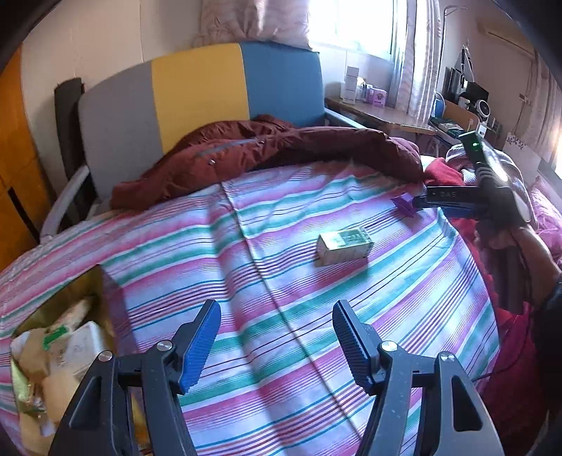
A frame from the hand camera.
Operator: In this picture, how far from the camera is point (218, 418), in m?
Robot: ~0.147 metres
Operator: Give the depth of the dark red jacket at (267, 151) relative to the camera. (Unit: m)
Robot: ~0.406 metres
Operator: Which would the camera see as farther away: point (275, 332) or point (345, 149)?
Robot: Point (345, 149)
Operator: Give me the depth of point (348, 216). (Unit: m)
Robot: ~0.338 metres
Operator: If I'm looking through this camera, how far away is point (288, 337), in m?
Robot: ~0.205 metres
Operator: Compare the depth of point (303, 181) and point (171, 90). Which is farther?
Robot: Point (171, 90)
